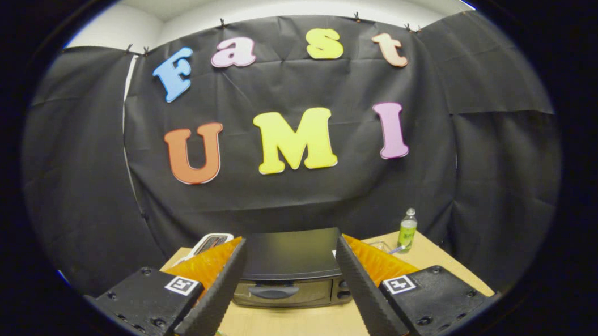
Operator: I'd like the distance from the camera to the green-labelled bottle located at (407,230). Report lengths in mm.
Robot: Approx. 542 millimetres
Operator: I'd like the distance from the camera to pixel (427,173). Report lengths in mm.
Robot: Approx. 830 millimetres
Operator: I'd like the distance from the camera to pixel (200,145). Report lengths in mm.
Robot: Approx. 748 millimetres
